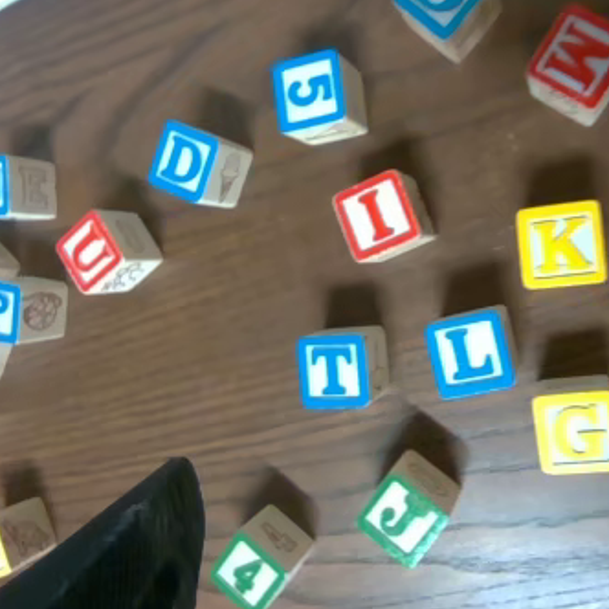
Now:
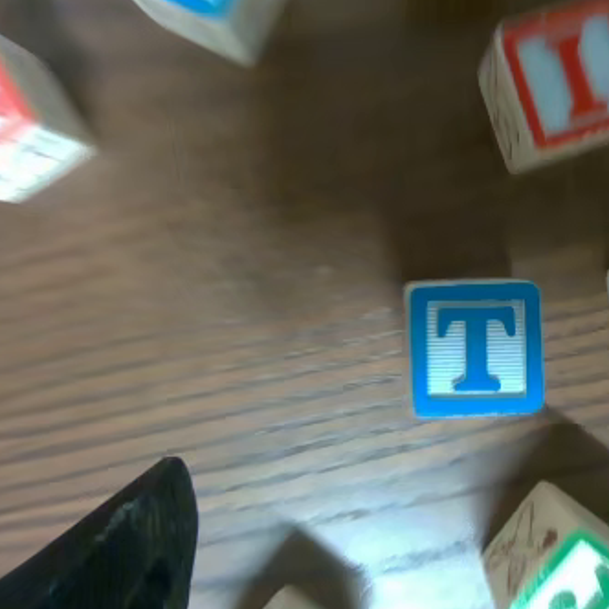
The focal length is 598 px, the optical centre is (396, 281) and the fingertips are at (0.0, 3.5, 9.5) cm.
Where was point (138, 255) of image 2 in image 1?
[188, 317]
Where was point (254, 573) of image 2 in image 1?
[253, 496]
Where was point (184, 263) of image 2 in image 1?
[209, 322]
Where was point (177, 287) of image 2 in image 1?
[208, 334]
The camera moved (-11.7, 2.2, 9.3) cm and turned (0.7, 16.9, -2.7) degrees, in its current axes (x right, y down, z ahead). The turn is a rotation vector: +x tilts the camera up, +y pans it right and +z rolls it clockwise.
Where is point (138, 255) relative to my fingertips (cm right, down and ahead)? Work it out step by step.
In image 1: (188, 317)
Lens distortion: small
With the camera's turn undone = (188, 317) rotated by (-0.7, -16.9, 2.7) degrees = (-42, 315)
Shift in x = -42 - 138 = -180 px
Pixels from centre = -42 - 396 = -438 px
Depth = (focal length · move right - pixels from centre · move ahead) / shift = (598 · (-11.7) - (-438) · 9.3) / (-180) = (-6996.6 - (-4073.4)) / (-180) = -2923.2 / (-180) = 16.2 cm
Right of the camera = (x - centre x) · depth / focal length = (138 - 396) · 16.2 / 598 = -7.0 cm
Down from the camera = (y - centre y) · depth / focal length = (255 - 281) · 16.2 / 598 = -0.7 cm
From the fingertips = (right, down, depth) - fingertips = (-7.0, -0.7, 16.2) - (0.0, 3.5, 9.5) = (-7.0, -4.2, 6.7) cm
Between the fingers? no
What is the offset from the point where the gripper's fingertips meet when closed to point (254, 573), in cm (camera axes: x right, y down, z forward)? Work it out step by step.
In image 1: (253, 496)
Lens distortion: small
With the camera's turn undone = (253, 496) rotated by (-0.7, -16.9, 2.7) degrees = (32, 521)
Shift in x = 32 - 254 = -222 px
Pixels from centre = 32 - 396 = -364 px
Depth = (focal length · move right - pixels from centre · move ahead) / shift = (598 · (-11.7) - (-364) · 9.3) / (-222) = (-6996.6 - (-3385.2)) / (-222) = -3611.4 / (-222) = 16.3 cm
Right of the camera = (x - centre x) · depth / focal length = (254 - 396) · 16.3 / 598 = -3.9 cm
Down from the camera = (y - centre y) · depth / focal length = (573 - 281) · 16.3 / 598 = 8.0 cm
From the fingertips = (right, down, depth) - fingertips = (-3.9, 8.0, 16.3) - (0.0, 3.5, 9.5) = (-3.9, 4.5, 6.8) cm
Between the fingers? no
